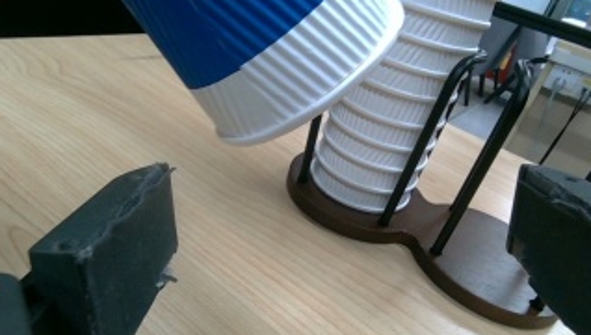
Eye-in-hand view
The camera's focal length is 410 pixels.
What's the camera depth reading for the point at (186, 289)? In cm, please. Just the number.
20.0
Give me the range from the camera to the point at (487, 285). In cm, please. Just the number.
24.0
If I drew a straight line from the point at (242, 28) to the point at (186, 289), how long would it be? In cm, please. Just the number.
14.1
Quick one: depth of the point at (210, 107)? In cm, please. Just the number.
12.6
Tell me how far it is between the point at (487, 285) and the point at (242, 187). In cm, please. Just the number.
17.0
Tell me how far into the scene the point at (242, 28) sits, measured from the camera. In cm, please. Just the number.
10.4
